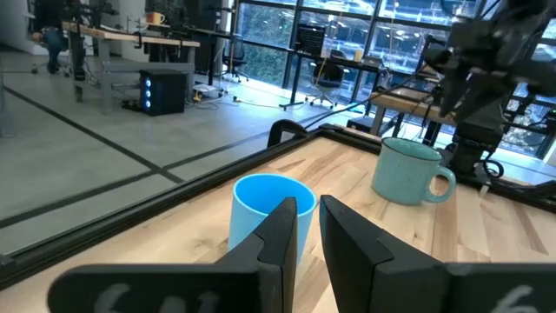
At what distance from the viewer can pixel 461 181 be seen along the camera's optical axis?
0.66m

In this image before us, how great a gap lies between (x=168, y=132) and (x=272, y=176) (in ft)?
9.26

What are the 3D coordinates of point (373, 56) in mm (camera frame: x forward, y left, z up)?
(3663, -1205, 1338)

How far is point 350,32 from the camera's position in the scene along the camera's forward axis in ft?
13.74

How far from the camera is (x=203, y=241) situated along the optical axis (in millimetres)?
339

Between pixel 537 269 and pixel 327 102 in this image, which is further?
pixel 327 102

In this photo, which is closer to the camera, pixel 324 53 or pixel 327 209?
pixel 327 209

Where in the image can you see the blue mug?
(266, 209)

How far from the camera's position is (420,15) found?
3825mm

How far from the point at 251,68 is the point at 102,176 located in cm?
362.1

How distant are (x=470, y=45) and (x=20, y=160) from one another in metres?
2.62

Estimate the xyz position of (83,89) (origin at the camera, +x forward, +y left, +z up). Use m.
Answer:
(3.487, 2.467, 0.880)

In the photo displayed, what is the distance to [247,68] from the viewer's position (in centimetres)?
504.9

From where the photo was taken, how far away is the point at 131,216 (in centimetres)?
34.3

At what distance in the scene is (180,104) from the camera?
3471 mm

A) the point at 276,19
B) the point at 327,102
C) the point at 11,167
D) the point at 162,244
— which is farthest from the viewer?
the point at 327,102

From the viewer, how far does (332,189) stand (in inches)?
20.52

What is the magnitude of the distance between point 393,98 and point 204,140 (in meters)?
1.82
